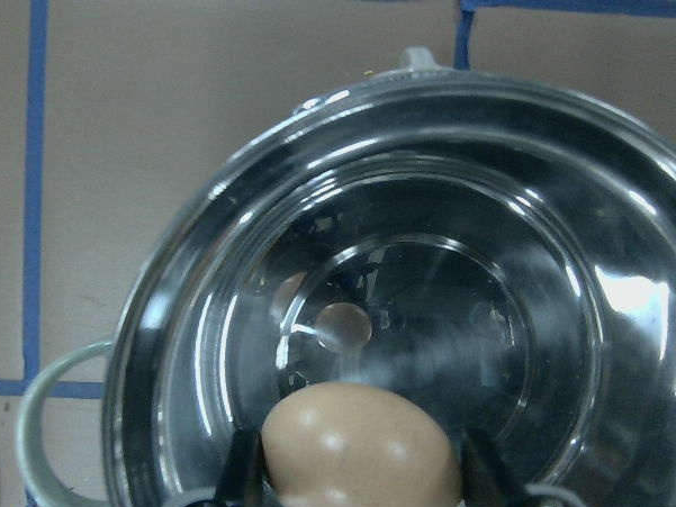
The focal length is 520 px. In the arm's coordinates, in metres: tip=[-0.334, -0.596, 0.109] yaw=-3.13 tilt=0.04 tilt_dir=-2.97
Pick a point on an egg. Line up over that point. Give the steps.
Egg: at (360, 454)
Where the gripper would land: (359, 458)
Gap right in the image ≈ -0.002 m
Gap up in the image ≈ 0.011 m
Image right, in the arm's axes = (cos(yaw), sin(yaw)) = (cos(-3.13), sin(-3.13)) = (-1.000, -0.012)
Image up, in the arm's axes = (-sin(yaw), cos(yaw)) = (0.012, -1.000)
Move = gap right × image right + gap up × image up = -0.002 × (-1.000, -0.012) + 0.011 × (0.012, -1.000) = (0.002, -0.011) m
Goal = tip + move = (-0.334, -0.596) + (0.002, -0.011) = (-0.332, -0.607) m
Length of the move = √(0.002² + (-0.011)²) = 0.011 m
Already lined up (within 0.02 m)? 0.011 < 0.02, so yes
